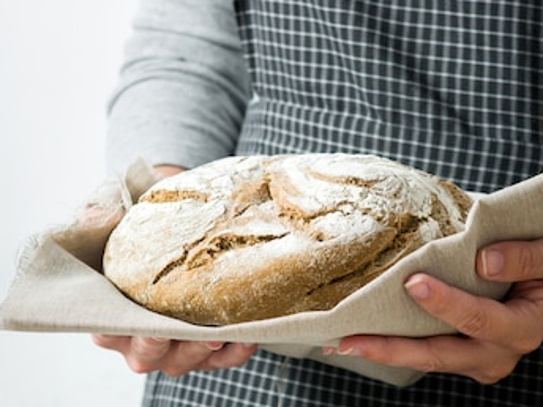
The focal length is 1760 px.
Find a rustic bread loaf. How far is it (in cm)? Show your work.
Location: (275, 232)
Opposite edges: (104, 264), (468, 197)
Size in the image = sqrt((468 - 104)^2 + (264 - 197)^2) = 370 px
Physical size: about 25.0 cm
Depth = focal length * physical size / size in the image = 1760 * 25.0 / 370 = 118.9 cm
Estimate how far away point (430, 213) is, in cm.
120.2
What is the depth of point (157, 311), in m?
1.199
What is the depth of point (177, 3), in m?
1.557
